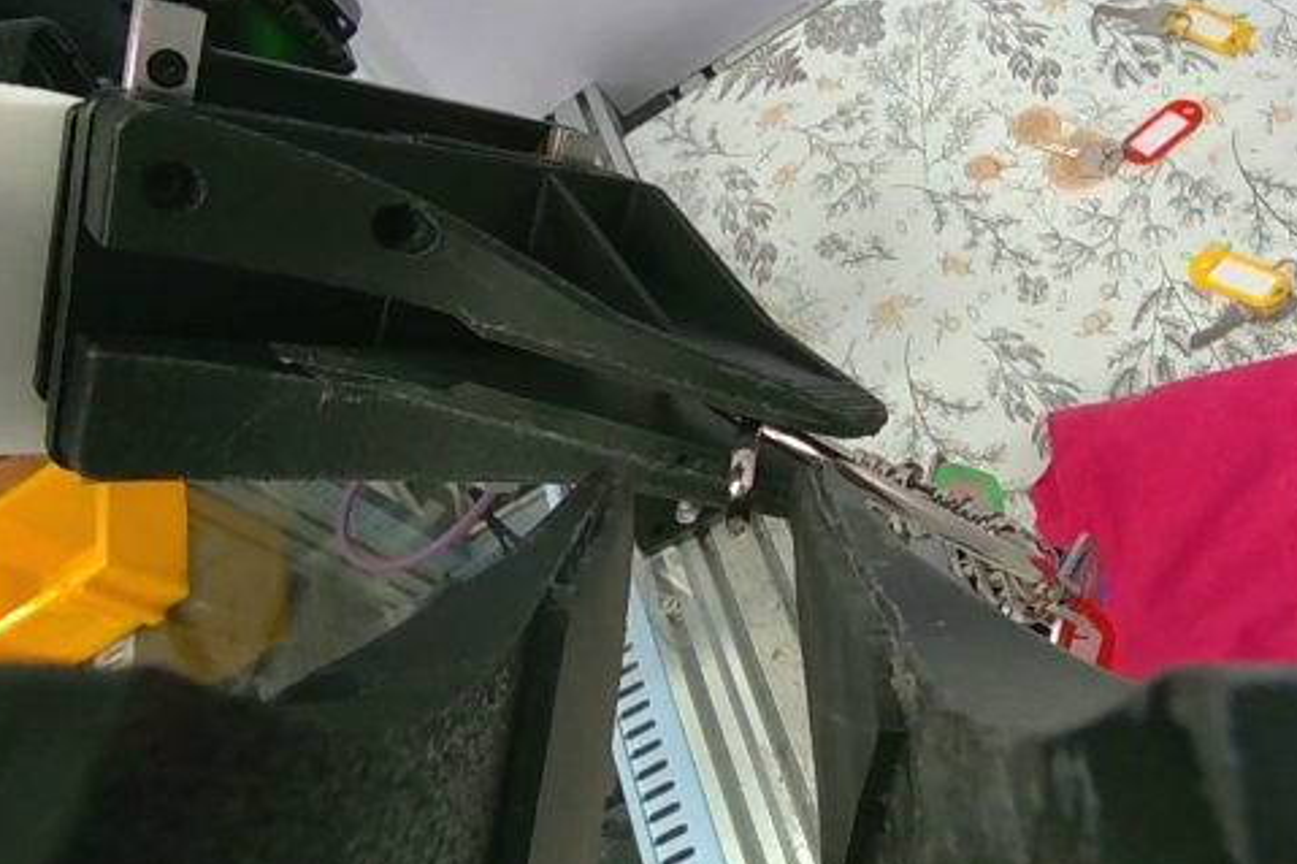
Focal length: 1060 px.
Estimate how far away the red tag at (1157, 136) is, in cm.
57.9
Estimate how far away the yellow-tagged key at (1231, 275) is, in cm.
49.4
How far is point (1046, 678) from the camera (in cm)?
7.5
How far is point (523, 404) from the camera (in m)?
0.166
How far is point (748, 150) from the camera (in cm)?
71.5
